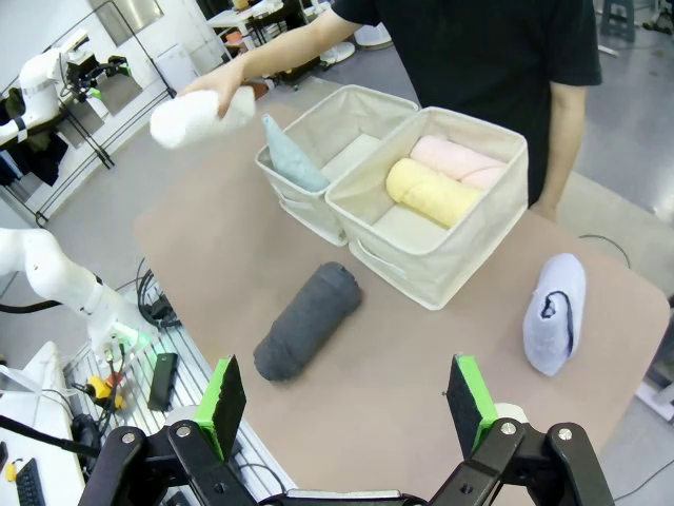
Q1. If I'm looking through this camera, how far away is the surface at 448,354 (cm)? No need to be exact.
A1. It's roughly 54 centimetres from the lens.

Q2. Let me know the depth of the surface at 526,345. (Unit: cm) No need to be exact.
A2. Close to 47 centimetres.

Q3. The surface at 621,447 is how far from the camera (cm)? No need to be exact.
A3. Somewhere near 100 centimetres.

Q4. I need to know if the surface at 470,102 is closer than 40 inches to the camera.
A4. yes

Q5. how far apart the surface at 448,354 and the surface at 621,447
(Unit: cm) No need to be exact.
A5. The distance is about 111 centimetres.

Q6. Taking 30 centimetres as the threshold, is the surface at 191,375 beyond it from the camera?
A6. yes

